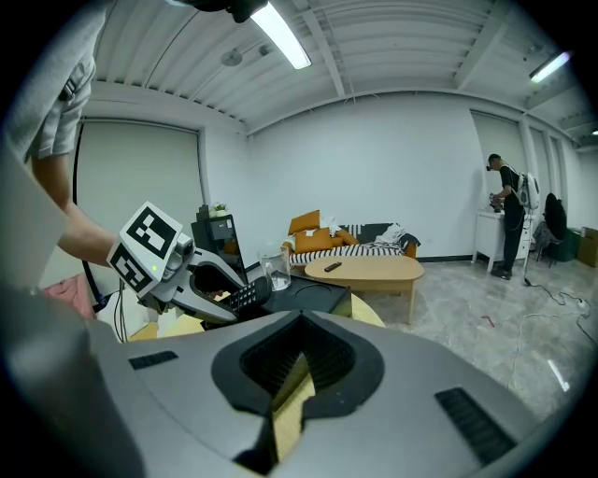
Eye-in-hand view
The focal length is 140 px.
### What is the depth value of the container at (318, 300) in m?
roughly 0.28 m

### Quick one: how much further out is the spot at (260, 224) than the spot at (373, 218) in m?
roughly 0.81 m

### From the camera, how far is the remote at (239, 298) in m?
roughly 0.21 m

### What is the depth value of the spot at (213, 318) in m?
roughly 0.16 m

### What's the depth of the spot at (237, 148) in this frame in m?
roughly 2.26 m

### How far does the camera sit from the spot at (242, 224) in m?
roughly 2.44 m

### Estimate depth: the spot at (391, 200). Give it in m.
roughly 1.87 m

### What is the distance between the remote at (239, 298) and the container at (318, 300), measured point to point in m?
roughly 0.16 m

